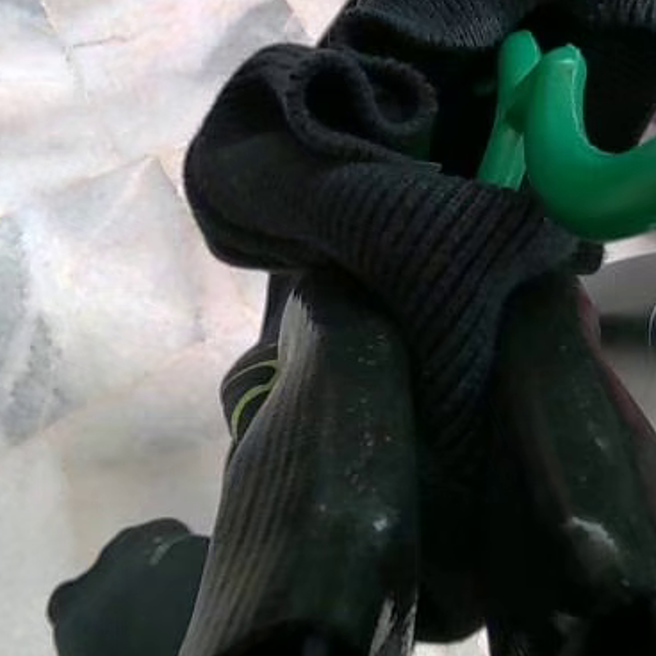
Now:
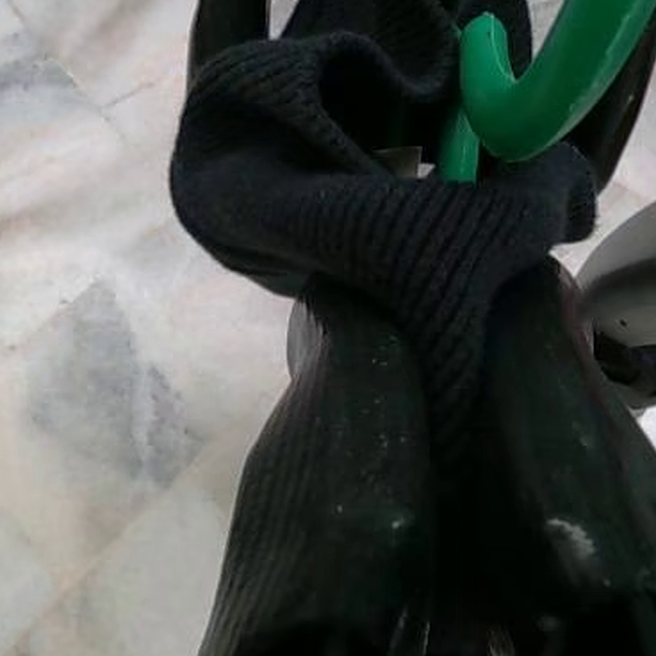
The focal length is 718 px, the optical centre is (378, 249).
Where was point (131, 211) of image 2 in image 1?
[65, 155]
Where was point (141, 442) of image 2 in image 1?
[4, 391]
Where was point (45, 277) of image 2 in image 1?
out of view
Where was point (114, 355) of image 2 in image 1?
[2, 294]
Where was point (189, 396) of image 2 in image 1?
[69, 356]
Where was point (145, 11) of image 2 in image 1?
out of view
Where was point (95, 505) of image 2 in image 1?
out of view
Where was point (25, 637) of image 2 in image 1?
out of view
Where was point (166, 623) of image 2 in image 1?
out of view
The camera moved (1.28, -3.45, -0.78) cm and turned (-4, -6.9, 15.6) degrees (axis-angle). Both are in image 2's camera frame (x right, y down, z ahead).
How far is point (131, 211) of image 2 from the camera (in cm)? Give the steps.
Same point in image 1: (65, 155)
Lens distortion: small
Without the rotation = (65, 155) rotated by (4, 6.9, -15.6) degrees = (141, 183)
Disparity in y = 183 - 211 = -28 px
Pixels from centre = 183 - 249 = -66 px
Depth = (focal length * move down - pixels from centre * move ahead) / disparity = (718 * (-3.45) - (-66) * (-0.78)) / (-28) = (-2477.1 - 51.48) / (-28) = -2528.58 / (-28) = 90.3 cm
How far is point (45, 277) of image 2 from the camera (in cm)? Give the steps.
Same point in image 1: out of view, so can't triangulate
Depth ~ 86.8 cm
